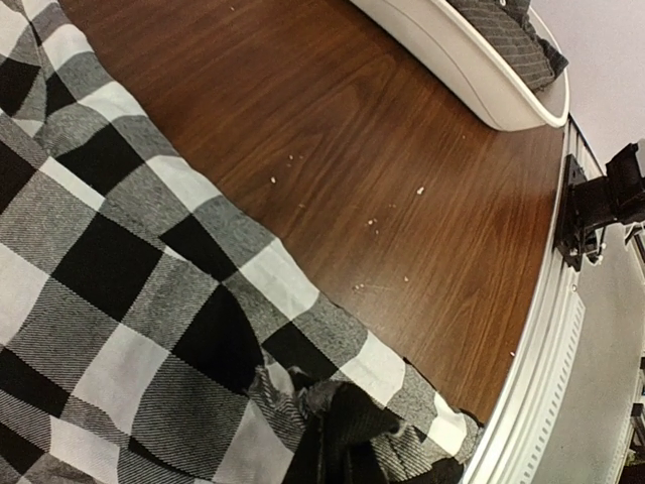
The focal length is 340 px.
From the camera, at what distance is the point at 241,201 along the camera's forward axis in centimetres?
20.3

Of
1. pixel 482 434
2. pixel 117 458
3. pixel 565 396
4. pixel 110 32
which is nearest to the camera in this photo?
pixel 117 458

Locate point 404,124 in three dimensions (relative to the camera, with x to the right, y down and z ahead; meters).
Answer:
(0.065, -0.112, 0.279)

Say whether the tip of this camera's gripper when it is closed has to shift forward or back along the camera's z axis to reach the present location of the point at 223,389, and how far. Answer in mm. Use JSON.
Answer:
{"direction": "forward", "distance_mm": 55}

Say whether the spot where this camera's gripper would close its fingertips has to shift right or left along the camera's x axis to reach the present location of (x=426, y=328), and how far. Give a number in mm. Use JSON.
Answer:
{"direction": "right", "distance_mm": 72}

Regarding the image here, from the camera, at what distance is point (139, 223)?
147 mm

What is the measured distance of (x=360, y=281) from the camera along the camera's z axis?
23.0 centimetres

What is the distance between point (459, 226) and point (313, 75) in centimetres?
17.8

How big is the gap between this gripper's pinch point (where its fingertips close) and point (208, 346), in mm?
83

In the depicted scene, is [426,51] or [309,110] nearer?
[309,110]

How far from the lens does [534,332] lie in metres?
0.31

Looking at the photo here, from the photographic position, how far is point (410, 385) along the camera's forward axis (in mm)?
197

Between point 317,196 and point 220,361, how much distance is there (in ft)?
0.41

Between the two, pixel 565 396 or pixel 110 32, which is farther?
pixel 565 396

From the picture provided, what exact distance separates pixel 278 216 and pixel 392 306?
10.2 centimetres

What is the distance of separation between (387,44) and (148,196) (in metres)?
0.27

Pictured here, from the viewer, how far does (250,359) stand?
15.5 cm

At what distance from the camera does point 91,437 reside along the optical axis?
4.58 inches

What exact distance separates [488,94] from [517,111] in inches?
1.33

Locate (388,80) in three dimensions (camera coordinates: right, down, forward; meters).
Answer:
(0.053, -0.159, 0.283)

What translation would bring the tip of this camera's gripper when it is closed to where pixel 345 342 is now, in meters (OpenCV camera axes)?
(0.007, -0.004, 0.089)

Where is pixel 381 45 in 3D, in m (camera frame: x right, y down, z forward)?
(0.050, -0.204, 0.291)

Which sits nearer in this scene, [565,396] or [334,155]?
[334,155]

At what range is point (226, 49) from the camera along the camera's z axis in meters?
0.22

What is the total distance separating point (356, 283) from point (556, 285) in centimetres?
28.6

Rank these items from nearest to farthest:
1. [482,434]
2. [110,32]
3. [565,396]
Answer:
[110,32] < [482,434] < [565,396]

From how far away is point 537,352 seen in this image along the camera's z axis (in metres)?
0.31
